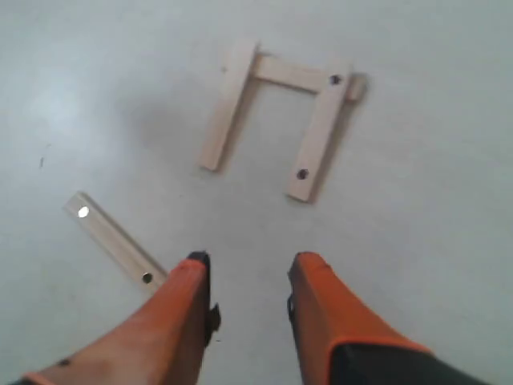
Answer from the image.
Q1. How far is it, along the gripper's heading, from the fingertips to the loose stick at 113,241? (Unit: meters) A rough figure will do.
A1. approximately 0.17 meters

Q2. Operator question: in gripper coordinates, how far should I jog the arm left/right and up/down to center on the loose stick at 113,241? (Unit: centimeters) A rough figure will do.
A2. 11 centimeters left / 8 centimeters down

